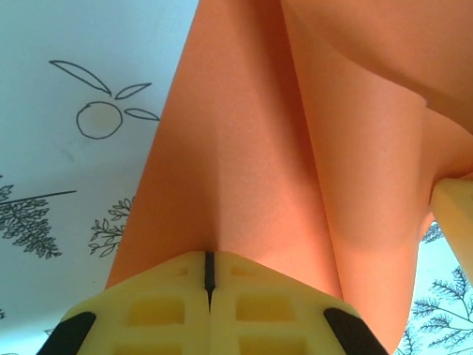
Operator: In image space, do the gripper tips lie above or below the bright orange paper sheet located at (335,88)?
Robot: Below.
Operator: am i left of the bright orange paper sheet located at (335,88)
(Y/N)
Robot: Y.
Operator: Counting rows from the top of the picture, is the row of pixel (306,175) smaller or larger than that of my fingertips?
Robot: Smaller.
